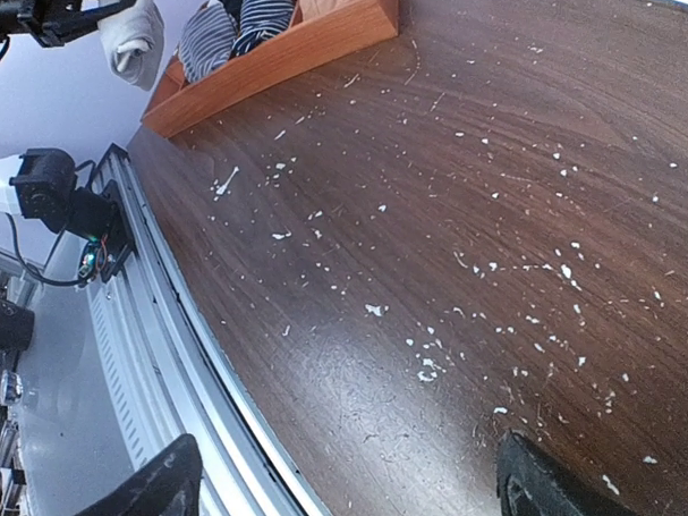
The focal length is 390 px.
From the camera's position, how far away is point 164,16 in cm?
52.3

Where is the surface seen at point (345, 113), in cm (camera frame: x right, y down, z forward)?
(0.1, -11.7, 29.7)

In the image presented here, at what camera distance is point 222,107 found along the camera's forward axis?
1.334 ft

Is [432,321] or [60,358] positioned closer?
[432,321]

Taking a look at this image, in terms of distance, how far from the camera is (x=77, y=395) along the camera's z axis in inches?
15.00

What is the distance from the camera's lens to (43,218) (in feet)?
1.135

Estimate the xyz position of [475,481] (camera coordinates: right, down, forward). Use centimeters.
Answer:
(6.4, 10.9, 15.9)

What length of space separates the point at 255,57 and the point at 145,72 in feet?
0.361

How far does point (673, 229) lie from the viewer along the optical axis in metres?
0.146

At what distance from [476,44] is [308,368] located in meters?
0.264

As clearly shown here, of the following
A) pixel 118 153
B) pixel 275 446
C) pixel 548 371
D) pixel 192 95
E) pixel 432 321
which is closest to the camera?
pixel 548 371

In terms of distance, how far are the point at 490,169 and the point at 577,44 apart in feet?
0.406

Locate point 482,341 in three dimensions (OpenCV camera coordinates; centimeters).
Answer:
(7.0, 4.3, 18.4)

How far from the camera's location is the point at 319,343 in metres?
0.235

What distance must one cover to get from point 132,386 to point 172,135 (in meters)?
0.323

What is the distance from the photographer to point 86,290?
451 mm

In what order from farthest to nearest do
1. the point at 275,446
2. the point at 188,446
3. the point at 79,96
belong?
the point at 79,96 > the point at 275,446 > the point at 188,446

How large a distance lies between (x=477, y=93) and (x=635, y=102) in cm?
10.8

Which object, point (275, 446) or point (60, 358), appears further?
point (60, 358)

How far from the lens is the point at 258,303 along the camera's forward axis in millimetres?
273

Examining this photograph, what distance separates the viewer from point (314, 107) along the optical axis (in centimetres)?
32.2

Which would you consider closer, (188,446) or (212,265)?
(188,446)

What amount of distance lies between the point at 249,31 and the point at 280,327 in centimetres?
27.3
